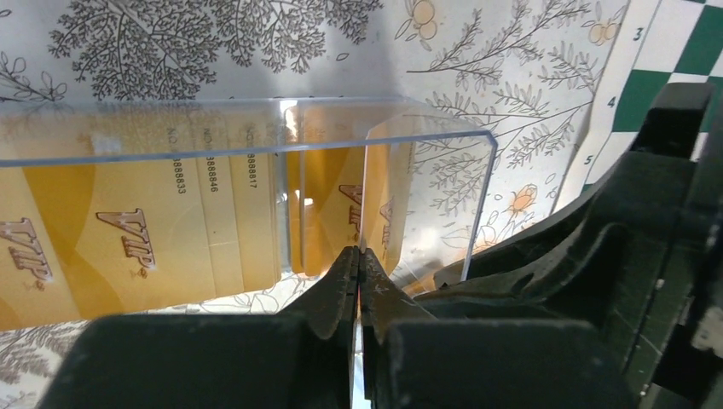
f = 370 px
**What depth would a depth sensor at the camera report for point (120, 25)?**
12.6 cm

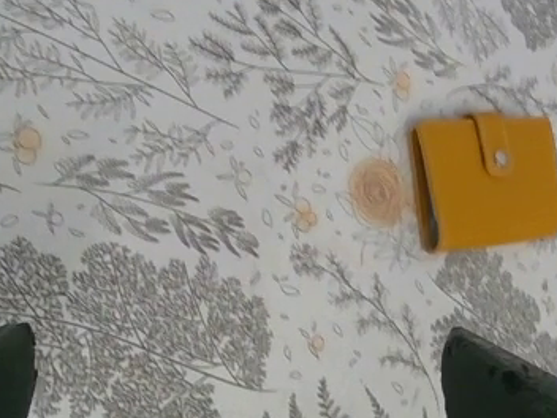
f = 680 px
**What depth would a depth sensor at the camera report for point (413, 79)?**
41.6 cm

